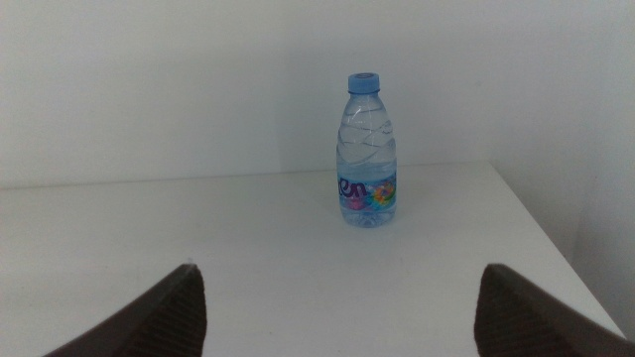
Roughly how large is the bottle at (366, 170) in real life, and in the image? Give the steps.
Actual span: about 16.6 cm
Edges: (366, 72), (366, 226)
Apparent span = 226 - 72 = 154 px
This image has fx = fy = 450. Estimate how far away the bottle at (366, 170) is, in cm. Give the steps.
Depth = focal length * actual span / apparent span = 450 * 16.6 / 154 = 48.5 cm
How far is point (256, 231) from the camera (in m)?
0.523
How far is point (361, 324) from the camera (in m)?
0.377
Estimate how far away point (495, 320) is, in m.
0.106
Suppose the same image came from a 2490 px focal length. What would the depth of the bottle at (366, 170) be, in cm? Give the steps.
Depth = focal length * actual span / apparent span = 2490 * 16.6 / 154 = 268.4 cm
